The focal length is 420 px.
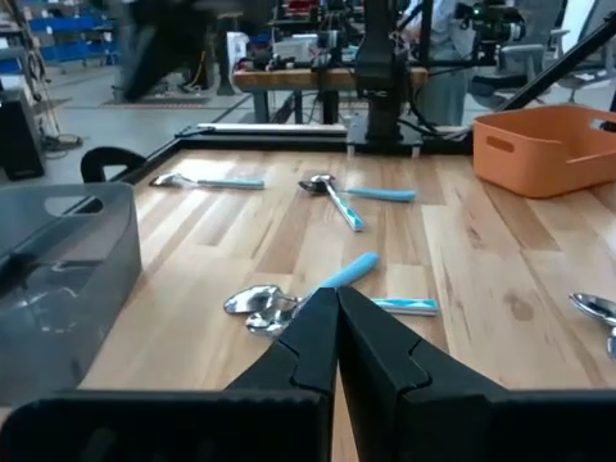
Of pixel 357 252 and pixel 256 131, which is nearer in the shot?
pixel 357 252

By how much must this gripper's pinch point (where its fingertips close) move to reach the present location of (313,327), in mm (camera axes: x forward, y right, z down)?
(-31, -7, -2)

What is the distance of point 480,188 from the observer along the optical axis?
0.566 metres

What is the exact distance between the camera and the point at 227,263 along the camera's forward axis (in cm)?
41.6

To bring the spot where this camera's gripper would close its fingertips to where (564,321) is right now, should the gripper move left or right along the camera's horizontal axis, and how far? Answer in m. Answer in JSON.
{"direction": "right", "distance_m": 0.194}

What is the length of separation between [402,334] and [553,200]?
53.5 centimetres

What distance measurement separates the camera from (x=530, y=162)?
19.69 inches

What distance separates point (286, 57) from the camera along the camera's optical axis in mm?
1820

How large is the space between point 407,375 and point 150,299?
0.342 meters

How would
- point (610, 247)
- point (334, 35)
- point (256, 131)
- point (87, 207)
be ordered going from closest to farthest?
point (610, 247) → point (87, 207) → point (256, 131) → point (334, 35)

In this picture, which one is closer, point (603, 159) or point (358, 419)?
point (358, 419)

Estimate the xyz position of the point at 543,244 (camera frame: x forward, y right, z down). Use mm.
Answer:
(432, 244, 14)

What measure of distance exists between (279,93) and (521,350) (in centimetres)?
209.8

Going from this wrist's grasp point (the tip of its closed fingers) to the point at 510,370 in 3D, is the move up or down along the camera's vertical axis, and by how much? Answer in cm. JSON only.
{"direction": "down", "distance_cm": 7.6}

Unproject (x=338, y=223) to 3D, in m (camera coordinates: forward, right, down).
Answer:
(0.488, 0.035, -0.008)

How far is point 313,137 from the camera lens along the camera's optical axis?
2.438ft

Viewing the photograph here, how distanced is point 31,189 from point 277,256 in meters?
0.258

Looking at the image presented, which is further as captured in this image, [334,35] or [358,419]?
[334,35]

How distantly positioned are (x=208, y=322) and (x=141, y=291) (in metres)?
0.082

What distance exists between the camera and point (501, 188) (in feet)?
1.850

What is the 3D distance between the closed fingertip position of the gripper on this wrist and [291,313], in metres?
0.240

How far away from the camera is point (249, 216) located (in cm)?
51.2

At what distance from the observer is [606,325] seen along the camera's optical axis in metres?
0.322

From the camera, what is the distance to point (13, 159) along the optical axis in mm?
3132

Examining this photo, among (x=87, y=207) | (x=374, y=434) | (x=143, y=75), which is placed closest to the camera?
(x=374, y=434)

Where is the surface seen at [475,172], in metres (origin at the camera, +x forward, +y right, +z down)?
(0.597, 0.239, -0.083)

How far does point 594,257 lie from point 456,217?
0.142m
